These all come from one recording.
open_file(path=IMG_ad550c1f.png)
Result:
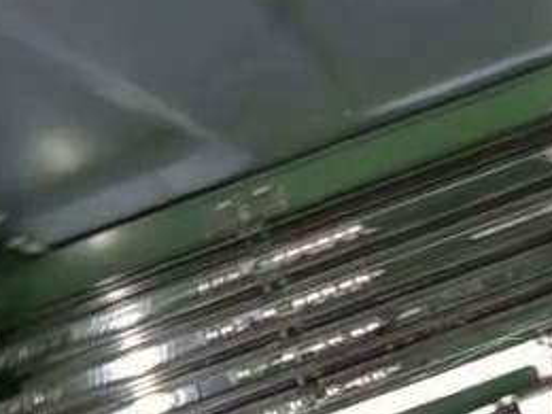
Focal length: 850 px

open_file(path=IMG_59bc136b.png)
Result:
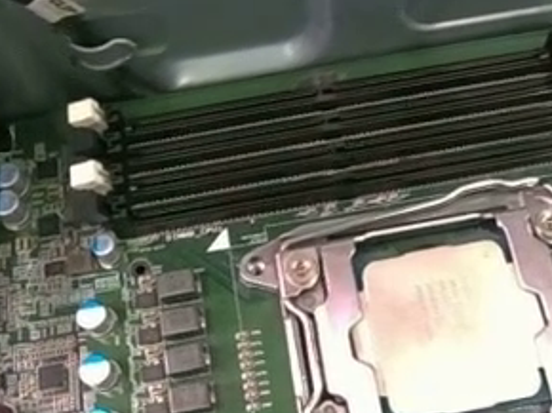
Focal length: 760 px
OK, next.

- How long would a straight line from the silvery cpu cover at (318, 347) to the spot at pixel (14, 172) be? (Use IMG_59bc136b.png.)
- 10.1 cm.
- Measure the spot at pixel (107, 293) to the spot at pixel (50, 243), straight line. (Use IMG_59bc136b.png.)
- 2.4 cm.
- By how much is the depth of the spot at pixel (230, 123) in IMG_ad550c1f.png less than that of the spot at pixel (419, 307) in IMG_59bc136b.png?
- 4.9 cm.
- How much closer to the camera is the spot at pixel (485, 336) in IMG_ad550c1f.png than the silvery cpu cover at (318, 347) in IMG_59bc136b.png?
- 2.6 cm.
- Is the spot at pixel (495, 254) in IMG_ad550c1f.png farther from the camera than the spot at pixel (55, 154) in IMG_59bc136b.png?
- No.
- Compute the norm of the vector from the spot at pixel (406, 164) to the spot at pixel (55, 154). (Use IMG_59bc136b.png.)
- 10.5 cm.
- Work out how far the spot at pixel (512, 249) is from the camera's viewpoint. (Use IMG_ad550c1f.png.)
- 17.0 cm.
